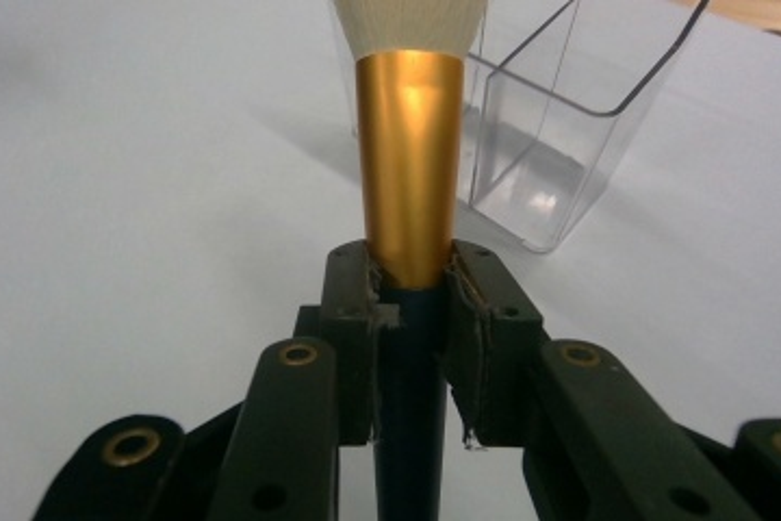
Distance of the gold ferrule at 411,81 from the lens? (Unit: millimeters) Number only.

80

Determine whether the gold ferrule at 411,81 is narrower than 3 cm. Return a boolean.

true

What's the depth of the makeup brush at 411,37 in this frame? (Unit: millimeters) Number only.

78

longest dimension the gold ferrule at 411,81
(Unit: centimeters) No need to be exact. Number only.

4

